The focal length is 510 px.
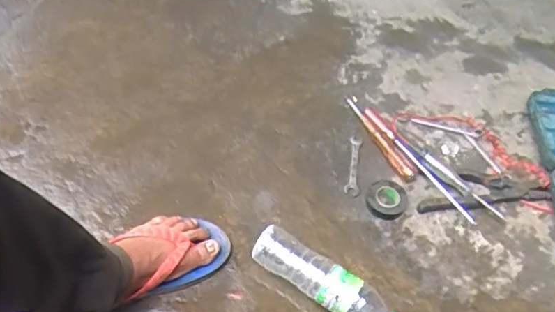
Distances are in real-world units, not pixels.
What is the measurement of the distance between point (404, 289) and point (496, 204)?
22.9cm

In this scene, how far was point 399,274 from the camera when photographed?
29.65 inches

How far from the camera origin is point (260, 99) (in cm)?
94.9

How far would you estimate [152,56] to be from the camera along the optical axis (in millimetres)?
966

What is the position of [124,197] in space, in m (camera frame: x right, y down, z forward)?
(-0.237, 0.065, 0.788)

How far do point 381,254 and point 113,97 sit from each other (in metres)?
0.529

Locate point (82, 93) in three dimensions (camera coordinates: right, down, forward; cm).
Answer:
(-34.5, -11.0, 90.4)

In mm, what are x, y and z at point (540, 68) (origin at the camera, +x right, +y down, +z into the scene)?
(535, -178, 1043)

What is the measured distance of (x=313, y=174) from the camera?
2.776 ft

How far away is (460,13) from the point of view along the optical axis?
1122 mm

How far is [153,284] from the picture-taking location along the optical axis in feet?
2.227

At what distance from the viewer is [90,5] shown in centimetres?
106.1

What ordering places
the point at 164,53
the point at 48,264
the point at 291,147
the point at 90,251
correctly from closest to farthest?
1. the point at 48,264
2. the point at 90,251
3. the point at 291,147
4. the point at 164,53

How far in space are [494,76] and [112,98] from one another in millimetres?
741

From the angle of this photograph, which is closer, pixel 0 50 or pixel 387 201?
pixel 387 201

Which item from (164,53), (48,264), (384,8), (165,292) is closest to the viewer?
(48,264)

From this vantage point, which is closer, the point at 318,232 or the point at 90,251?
the point at 90,251

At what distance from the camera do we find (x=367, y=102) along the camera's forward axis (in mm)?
954

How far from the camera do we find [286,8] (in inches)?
43.68

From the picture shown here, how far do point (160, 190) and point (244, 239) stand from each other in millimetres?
154

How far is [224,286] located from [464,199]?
41.1 centimetres

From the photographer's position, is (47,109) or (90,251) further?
(47,109)

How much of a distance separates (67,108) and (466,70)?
763 mm
